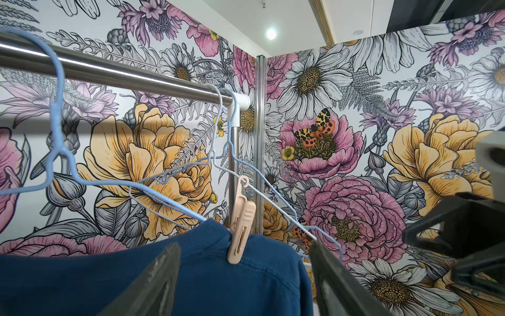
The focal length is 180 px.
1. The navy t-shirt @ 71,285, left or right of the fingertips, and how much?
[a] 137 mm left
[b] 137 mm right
[a] 137 mm left
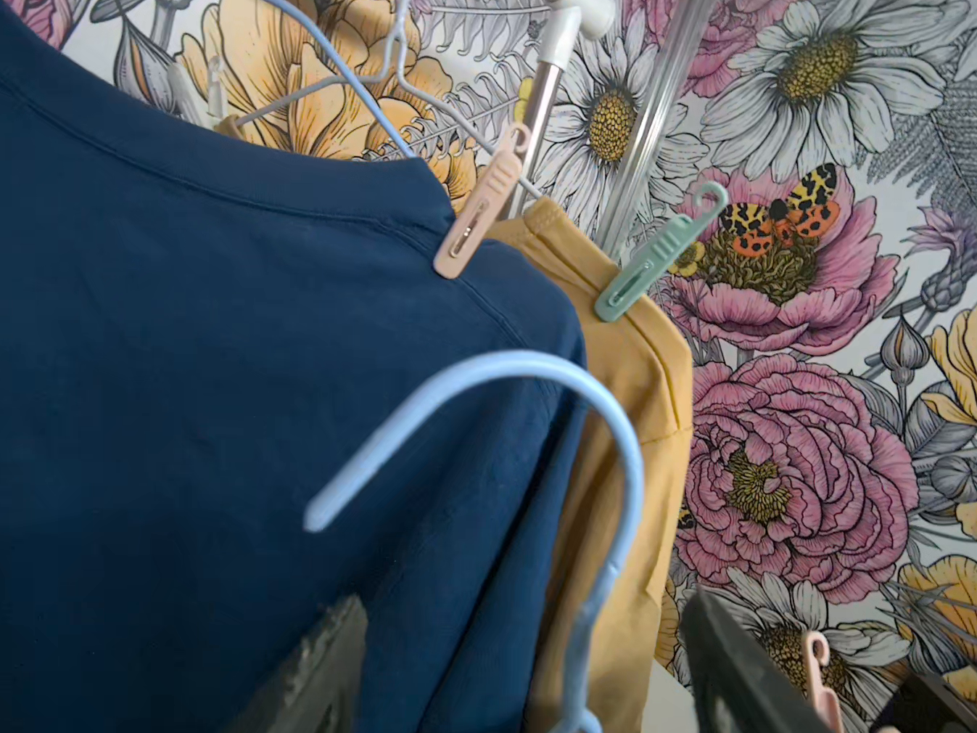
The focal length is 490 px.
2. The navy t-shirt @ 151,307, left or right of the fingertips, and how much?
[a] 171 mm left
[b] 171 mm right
[a] 171 mm left
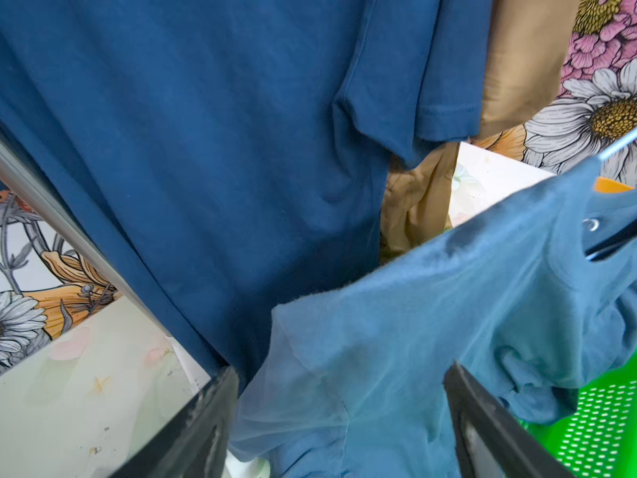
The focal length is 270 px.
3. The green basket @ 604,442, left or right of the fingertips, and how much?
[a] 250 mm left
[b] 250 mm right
[b] 250 mm right
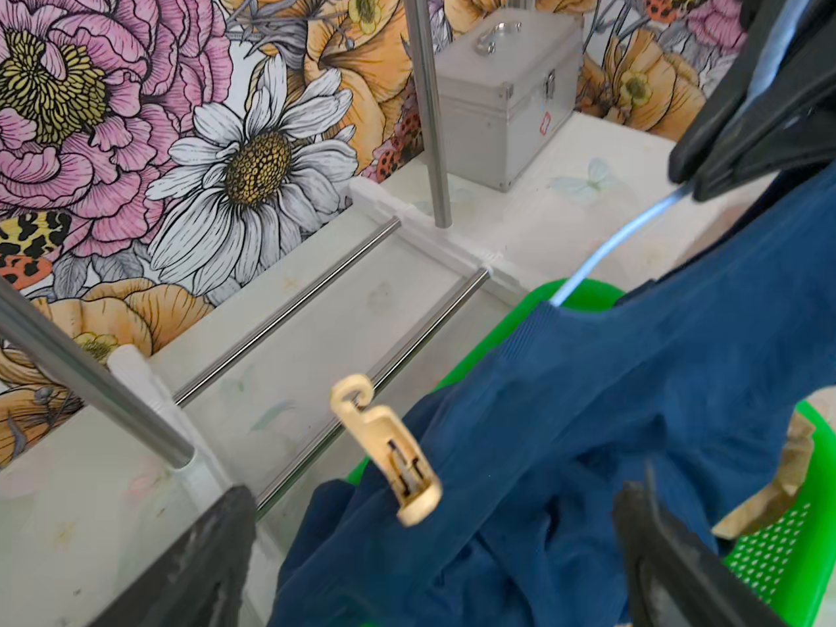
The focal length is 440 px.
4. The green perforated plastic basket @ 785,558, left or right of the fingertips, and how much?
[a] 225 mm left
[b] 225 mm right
[b] 225 mm right
